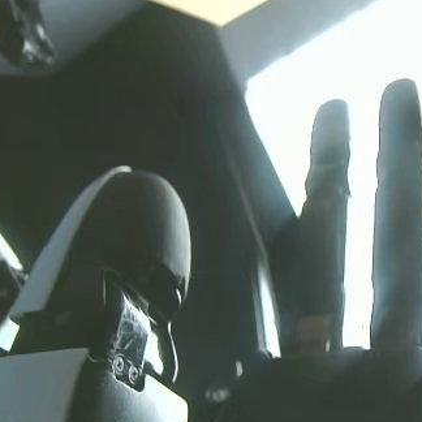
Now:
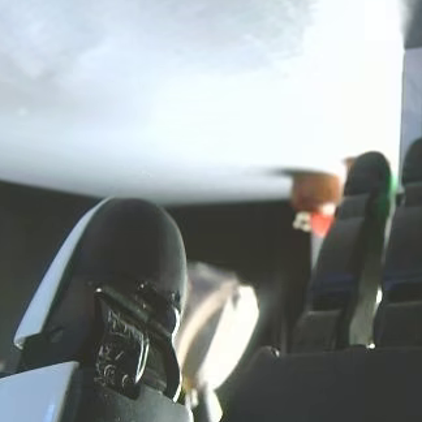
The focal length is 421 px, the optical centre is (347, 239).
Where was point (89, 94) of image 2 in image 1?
out of view
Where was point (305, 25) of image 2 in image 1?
out of view
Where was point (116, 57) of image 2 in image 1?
out of view
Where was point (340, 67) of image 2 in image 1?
out of view
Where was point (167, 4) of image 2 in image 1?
out of view
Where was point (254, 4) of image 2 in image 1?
out of view
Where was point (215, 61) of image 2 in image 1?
out of view
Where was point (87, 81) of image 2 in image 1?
out of view
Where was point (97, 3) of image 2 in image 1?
out of view
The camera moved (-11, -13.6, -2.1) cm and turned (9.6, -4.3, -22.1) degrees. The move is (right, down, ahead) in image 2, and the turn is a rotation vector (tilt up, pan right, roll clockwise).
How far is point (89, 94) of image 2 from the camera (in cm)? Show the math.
Same point in image 1: out of view, so can't triangulate
Estimated depth ≈ 26.3 cm
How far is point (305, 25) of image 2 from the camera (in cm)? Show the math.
Same point in image 1: out of view, so can't triangulate
Estimated depth ≈ 16.9 cm
